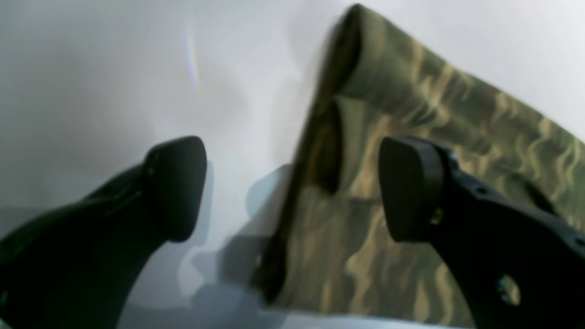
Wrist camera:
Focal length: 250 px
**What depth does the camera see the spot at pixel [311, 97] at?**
The spot at pixel [311, 97] sits about 16.1 centimetres away.

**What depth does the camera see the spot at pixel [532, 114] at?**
The spot at pixel [532, 114] sits about 21.4 centimetres away.

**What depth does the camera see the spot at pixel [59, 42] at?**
The spot at pixel [59, 42] sits about 12.0 centimetres away.

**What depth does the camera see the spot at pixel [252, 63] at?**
The spot at pixel [252, 63] sits about 15.0 centimetres away.

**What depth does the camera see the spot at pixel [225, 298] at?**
The spot at pixel [225, 298] sits about 13.9 centimetres away.

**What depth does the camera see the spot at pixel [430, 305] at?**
The spot at pixel [430, 305] sits about 18.5 centimetres away.

